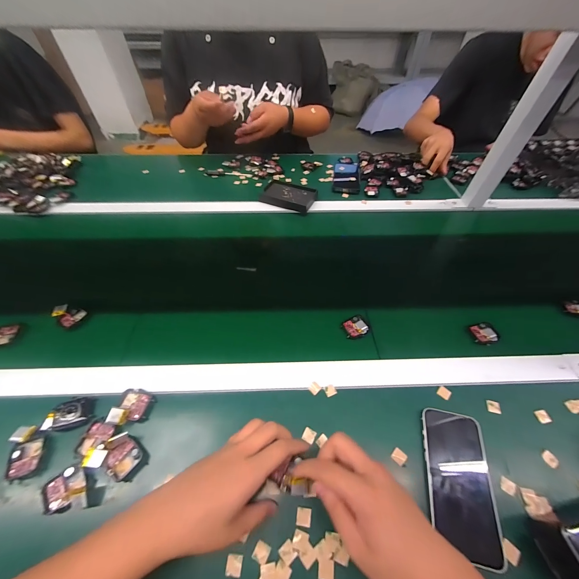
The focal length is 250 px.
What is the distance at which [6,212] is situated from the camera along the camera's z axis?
61.3cm

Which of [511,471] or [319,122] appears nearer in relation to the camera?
[511,471]

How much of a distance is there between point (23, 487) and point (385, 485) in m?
0.413

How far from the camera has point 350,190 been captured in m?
0.706

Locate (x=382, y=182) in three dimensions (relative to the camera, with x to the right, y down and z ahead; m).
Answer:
(0.274, -0.315, 0.737)

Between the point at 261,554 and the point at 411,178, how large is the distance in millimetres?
837

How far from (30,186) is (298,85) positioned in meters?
0.808

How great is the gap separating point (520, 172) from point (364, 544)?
1019 millimetres

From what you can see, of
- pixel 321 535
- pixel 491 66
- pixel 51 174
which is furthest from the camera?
pixel 491 66

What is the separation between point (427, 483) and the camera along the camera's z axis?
0.301 meters

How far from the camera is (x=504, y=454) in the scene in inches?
12.83

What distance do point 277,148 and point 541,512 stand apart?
112.4cm

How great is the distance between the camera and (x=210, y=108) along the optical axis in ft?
2.135

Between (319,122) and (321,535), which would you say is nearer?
(321,535)

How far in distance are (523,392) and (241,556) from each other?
1.401 feet

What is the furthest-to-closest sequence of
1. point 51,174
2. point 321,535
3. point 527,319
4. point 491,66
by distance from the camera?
1. point 491,66
2. point 51,174
3. point 527,319
4. point 321,535

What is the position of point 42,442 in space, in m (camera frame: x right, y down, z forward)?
(-0.315, 0.196, 0.320)

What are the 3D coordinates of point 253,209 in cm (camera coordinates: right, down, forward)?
(-9.6, -21.4, 66.8)

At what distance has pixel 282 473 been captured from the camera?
0.302 meters

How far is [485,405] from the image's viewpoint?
0.361 m

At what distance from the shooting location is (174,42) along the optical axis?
0.717 m

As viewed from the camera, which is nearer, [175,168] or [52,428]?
[52,428]

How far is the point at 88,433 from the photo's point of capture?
0.321 m
